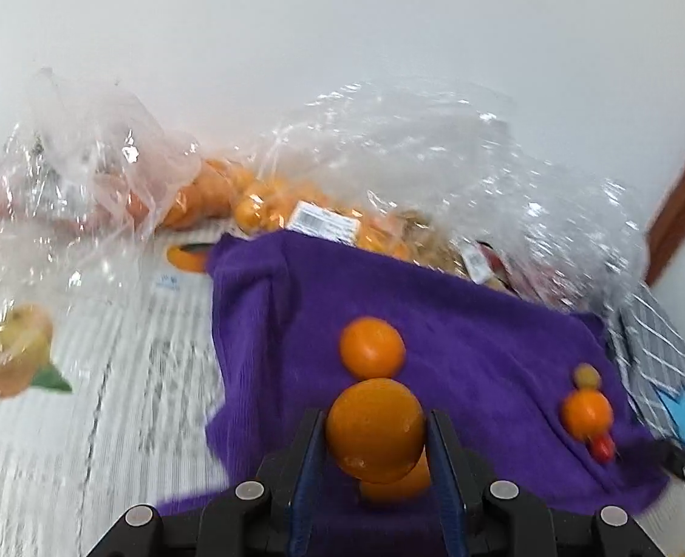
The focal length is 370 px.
> Determine whether pixel (162, 536) is located at a distance greater than 5 inches from the camera. Answer in JSON.
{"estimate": false}
> Determine whether pixel (292, 249) is located at a distance greater than 17 inches from the camera. Answer in JSON.
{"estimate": false}
> Determine whether pixel (304, 226) is located at a distance greater than 20 inches from the camera. Answer in JSON.
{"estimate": false}
> Determine whether pixel (681, 275) is located at a distance greater than 8 inches from the camera. Answer in JSON.
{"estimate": true}
> Determine whether pixel (350, 30) is located at a distance greater than 24 inches from the camera. Answer in JSON.
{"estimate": false}
> Determine whether pixel (457, 258) is located at a distance greater than 9 inches from the camera. Answer in JSON.
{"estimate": true}
> How far away does pixel (380, 328) sit from the point where this was shot, in inches? Answer in JSON.
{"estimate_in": 8.8}
> Next, the distance between pixel (304, 226) and pixel (162, 536). In inches, please. Answer in JSON.
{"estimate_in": 10.9}
